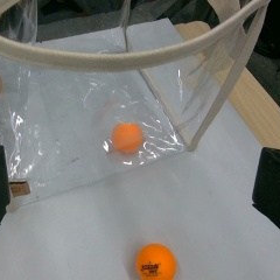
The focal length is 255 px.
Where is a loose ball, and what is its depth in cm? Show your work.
Location: (156, 261)
Edges: (135, 261), (175, 261)
Span in pixels = 175 - 135 = 40 px
Physical span ≈ 3.8 cm
Depth = focal length · physical span / span in pixels = 255 · 3.8 / 40 = 24.2 cm
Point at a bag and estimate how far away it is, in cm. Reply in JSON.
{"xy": [96, 117], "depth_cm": 36.1}
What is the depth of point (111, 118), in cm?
36.1
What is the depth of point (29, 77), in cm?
38.5
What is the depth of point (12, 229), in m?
0.280
